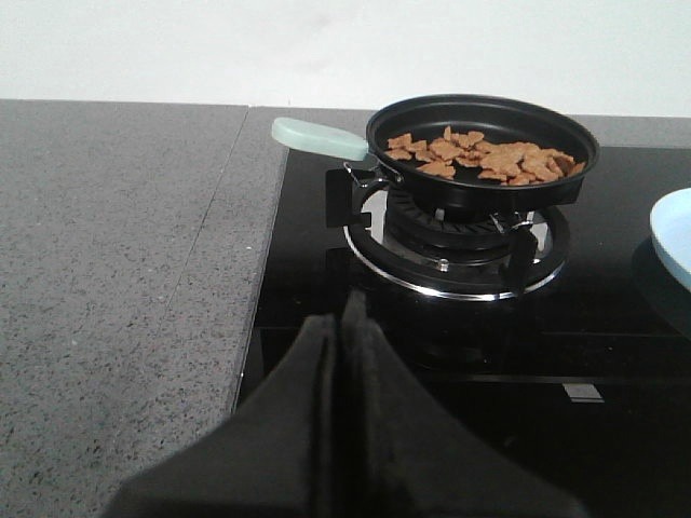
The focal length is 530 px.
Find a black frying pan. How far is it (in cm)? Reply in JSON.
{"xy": [504, 119], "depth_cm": 45.2}
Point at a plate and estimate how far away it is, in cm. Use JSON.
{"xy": [671, 215], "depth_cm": 43.6}
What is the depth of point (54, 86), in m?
0.648
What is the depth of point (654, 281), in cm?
39.2
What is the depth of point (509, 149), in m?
0.392
